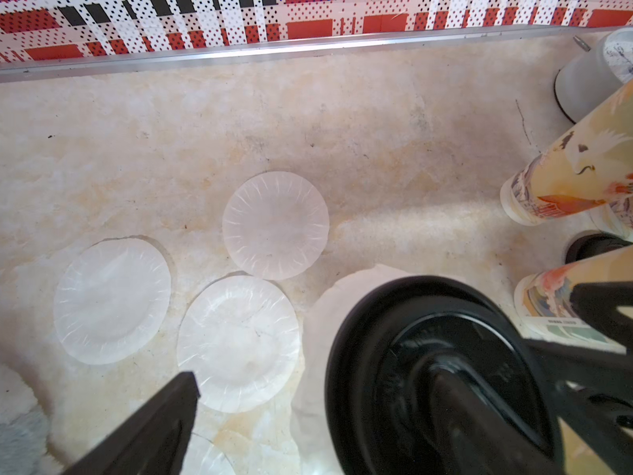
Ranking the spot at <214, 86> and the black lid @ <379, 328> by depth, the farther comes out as the spot at <214, 86>.
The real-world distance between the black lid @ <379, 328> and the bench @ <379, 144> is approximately 28.3 centimeters.
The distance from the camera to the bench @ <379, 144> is 33.9 centimeters.
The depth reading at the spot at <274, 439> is 25.0 centimeters.
